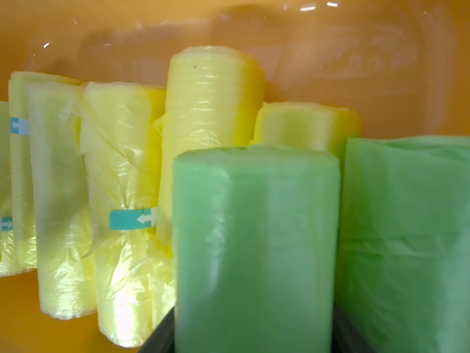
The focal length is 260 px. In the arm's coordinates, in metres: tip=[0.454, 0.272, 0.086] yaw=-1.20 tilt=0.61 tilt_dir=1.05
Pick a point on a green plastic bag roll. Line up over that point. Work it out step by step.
Green plastic bag roll: at (436, 194)
Where the gripper would land: (255, 319)
Offset right in the picture ≈ 0.055 m
Offset up in the picture ≈ 0.044 m
Picture right, in the arm's axes = (cos(yaw), sin(yaw)) = (cos(-1.20), sin(-1.20)) = (0.362, -0.932)
Picture up, in the arm's axes = (-sin(yaw), cos(yaw)) = (0.932, 0.362)
Move = offset right * picture right + offset up * picture up = 0.055 * (0.362, -0.932) + 0.044 * (0.932, 0.362) = (0.061, -0.035) m
New position = tip + move = (0.454, 0.272) + (0.061, -0.035) = (0.515, 0.237) m
Distance to move = sqrt(0.061^2 + (-0.035)^2) = 0.070 m
Lined up before moving (within 0.02 m)? 0.070 >= 0.02, so no
